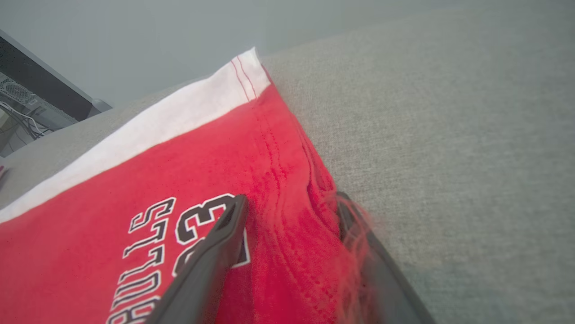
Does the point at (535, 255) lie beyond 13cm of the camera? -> No
